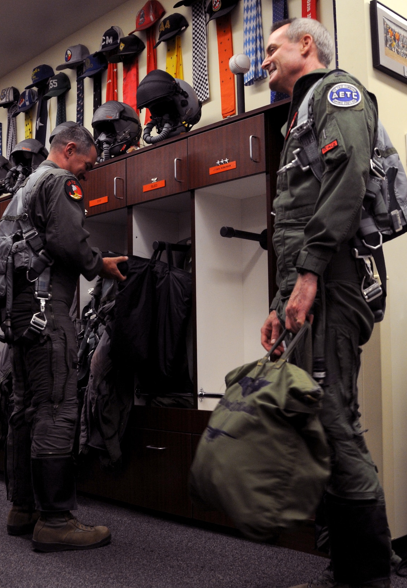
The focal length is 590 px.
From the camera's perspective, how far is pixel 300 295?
1563mm

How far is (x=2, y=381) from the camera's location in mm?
3366

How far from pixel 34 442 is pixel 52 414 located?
0.14 meters

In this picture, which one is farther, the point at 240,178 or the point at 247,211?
the point at 247,211

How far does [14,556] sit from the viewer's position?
224 cm

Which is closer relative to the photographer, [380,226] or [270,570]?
[380,226]

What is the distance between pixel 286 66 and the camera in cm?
195

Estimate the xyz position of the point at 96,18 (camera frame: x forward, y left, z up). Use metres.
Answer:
(4.58, 0.81, 2.09)

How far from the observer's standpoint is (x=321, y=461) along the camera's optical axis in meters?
1.37

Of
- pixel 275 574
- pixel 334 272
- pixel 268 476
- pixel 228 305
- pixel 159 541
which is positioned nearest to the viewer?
pixel 268 476

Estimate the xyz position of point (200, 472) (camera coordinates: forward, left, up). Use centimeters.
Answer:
(137, 1, -42)

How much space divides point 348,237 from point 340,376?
0.37 meters

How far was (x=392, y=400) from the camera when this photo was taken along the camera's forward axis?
2.20 m

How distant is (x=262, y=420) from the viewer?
1.34 metres

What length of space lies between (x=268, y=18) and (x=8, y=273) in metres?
2.08

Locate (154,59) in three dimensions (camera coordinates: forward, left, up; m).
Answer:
(4.07, 0.33, 1.58)

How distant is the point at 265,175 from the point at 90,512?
1.82m

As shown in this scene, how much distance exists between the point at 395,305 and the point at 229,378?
3.19 feet

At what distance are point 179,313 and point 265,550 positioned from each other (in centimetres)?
113

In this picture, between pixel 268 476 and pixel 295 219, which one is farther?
pixel 295 219

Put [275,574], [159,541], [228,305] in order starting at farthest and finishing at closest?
[228,305]
[159,541]
[275,574]

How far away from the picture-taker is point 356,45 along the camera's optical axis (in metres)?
2.31

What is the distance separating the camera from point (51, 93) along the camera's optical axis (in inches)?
187
